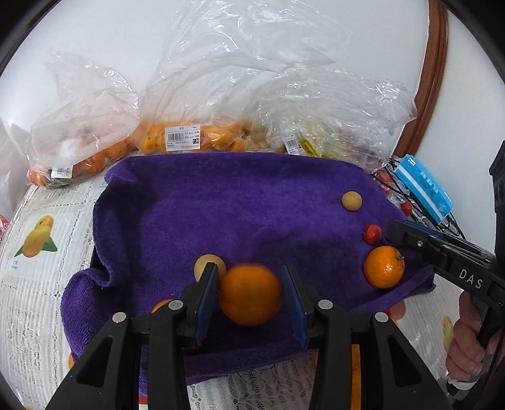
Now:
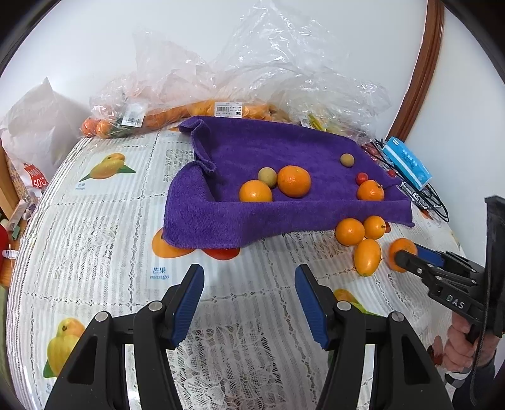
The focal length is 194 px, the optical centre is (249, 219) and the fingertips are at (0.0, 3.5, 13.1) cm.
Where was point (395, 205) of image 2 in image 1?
[415, 284]
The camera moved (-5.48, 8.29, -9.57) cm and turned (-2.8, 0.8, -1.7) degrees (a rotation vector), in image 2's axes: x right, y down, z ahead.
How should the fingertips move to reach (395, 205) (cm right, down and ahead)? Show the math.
Match in image 1: (415, 284)
Lens distortion: too large to triangulate
Depth by eye ~ 23.2 cm
Right of the camera ~ 21.9 cm
Down from the camera ~ -2.0 cm
Offset = (right, down, depth) - fingertips = (21.9, -2.0, 23.2) - (0.0, 3.5, 13.1) = (21.9, -5.5, 10.1) cm
Between the fingers? no
